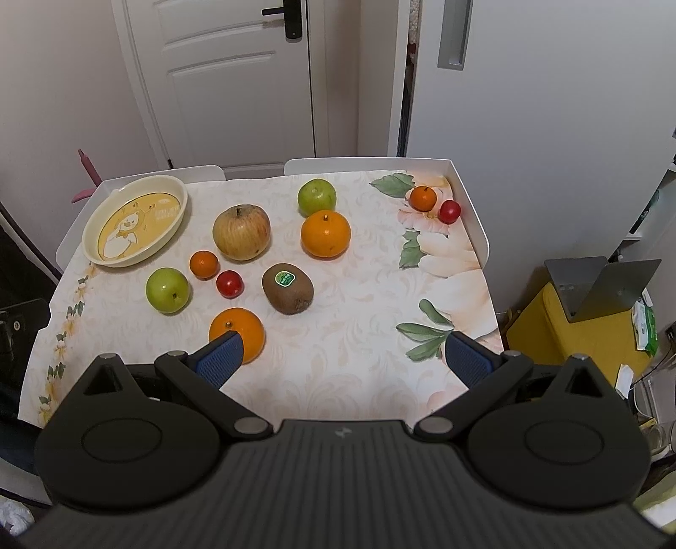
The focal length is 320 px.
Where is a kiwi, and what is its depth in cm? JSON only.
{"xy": [287, 286], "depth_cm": 32.6}
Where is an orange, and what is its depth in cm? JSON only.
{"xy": [238, 319], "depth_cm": 29.4}
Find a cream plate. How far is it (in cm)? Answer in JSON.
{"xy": [137, 220], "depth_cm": 44.1}
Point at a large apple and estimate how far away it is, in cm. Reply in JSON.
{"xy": [167, 288], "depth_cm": 31.9}
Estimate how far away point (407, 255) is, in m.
0.398
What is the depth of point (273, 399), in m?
0.285
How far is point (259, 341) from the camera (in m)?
0.298
